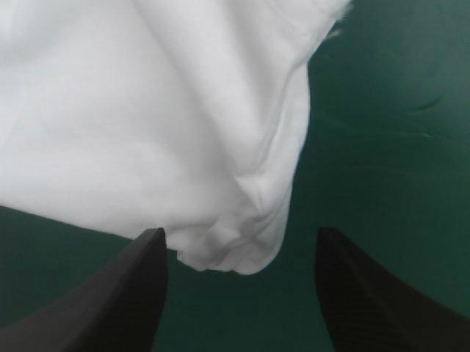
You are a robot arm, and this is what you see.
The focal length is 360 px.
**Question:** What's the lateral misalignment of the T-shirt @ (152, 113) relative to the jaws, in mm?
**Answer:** 35 left

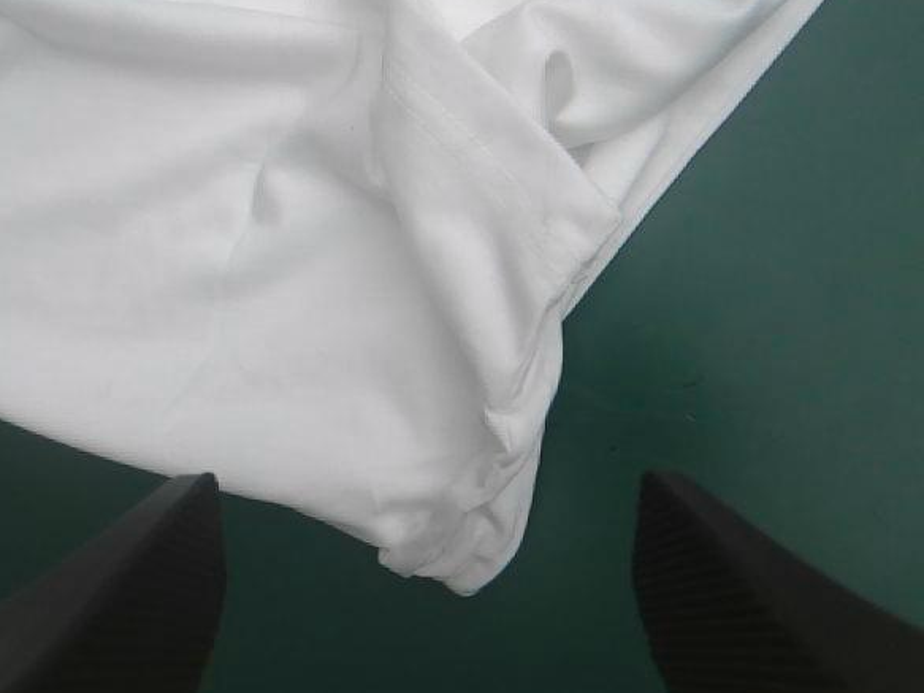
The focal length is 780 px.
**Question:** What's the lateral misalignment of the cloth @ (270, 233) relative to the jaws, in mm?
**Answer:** 53 left

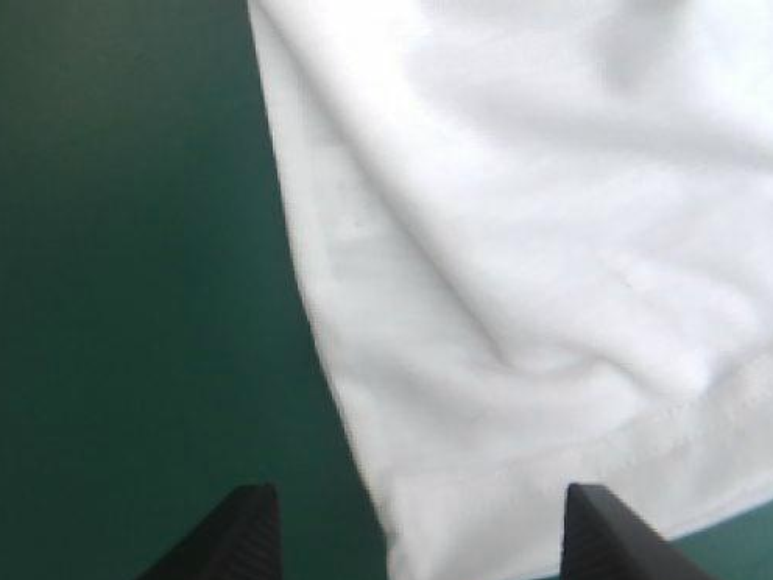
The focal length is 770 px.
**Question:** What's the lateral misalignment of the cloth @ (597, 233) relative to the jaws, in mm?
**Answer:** 38 right

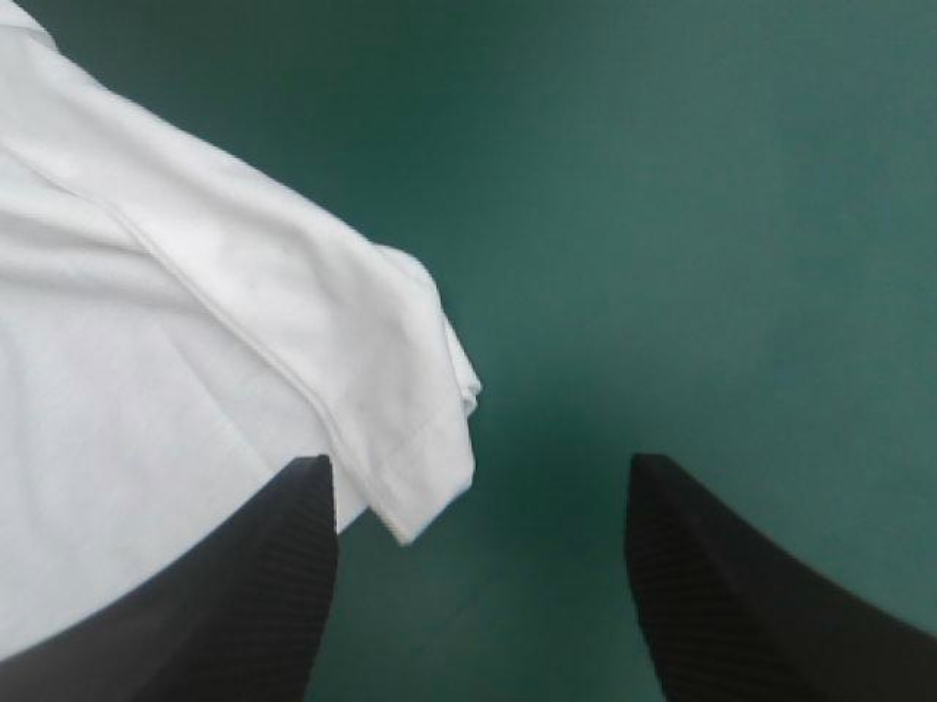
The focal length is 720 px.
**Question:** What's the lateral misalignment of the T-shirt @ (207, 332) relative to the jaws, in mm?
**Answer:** 92 left

